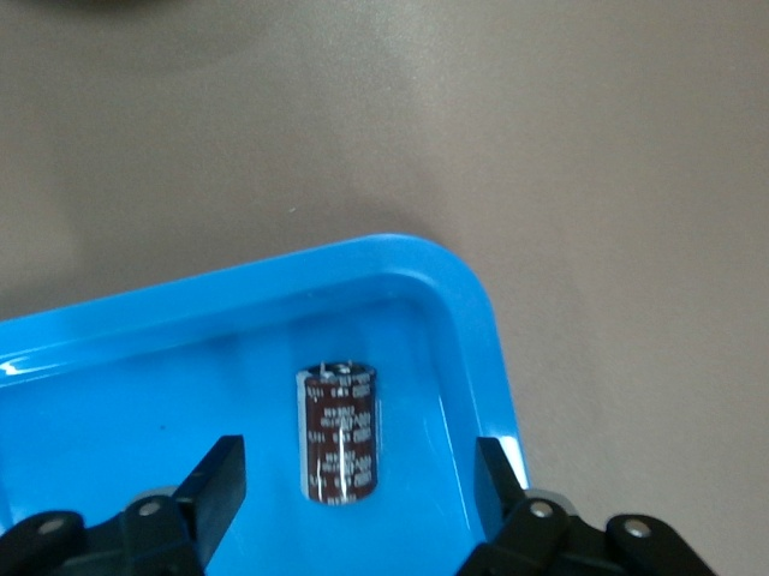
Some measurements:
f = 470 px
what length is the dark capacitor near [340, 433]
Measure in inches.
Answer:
It comes to about 2.1 inches.
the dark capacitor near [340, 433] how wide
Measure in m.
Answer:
0.030 metres, roughly.
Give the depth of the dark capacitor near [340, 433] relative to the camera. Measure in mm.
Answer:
About 173 millimetres from the camera.
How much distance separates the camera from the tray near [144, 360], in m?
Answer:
About 0.192 metres from the camera.
